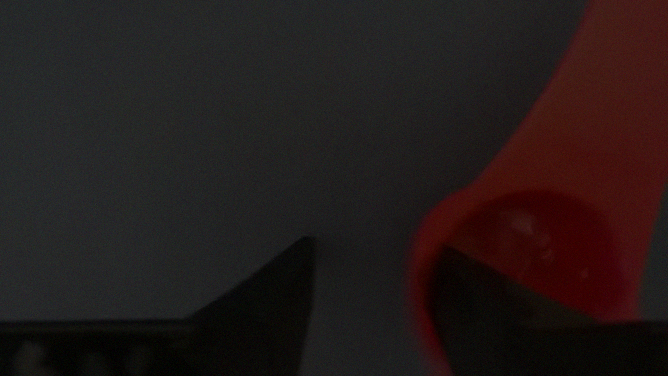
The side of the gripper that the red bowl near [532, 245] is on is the right.
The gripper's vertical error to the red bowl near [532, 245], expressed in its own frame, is 0.4 centimeters up.
